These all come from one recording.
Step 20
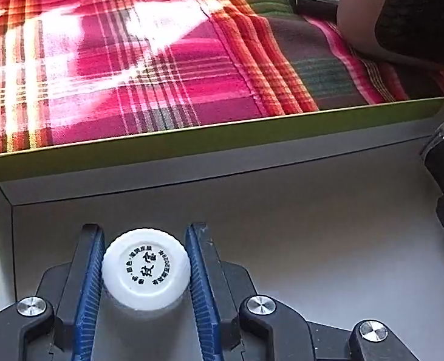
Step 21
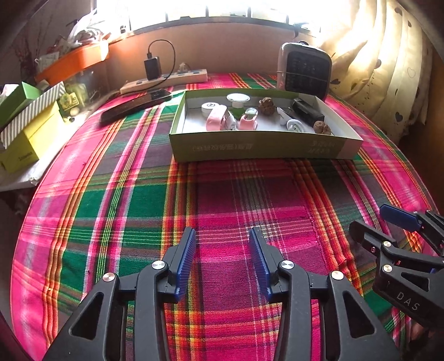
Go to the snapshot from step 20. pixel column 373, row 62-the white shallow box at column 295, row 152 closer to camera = The white shallow box at column 295, row 152.
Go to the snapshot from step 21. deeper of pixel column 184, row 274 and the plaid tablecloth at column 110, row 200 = The plaid tablecloth at column 110, row 200.
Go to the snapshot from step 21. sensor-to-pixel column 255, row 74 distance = 48.3 cm.
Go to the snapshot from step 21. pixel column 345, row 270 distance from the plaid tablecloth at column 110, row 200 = 22.7 cm.
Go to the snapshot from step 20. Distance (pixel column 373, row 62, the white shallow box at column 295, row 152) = 10.7 cm.
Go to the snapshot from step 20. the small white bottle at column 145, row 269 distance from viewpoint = 10.8 cm.
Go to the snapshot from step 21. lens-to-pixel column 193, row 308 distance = 9.2 cm.
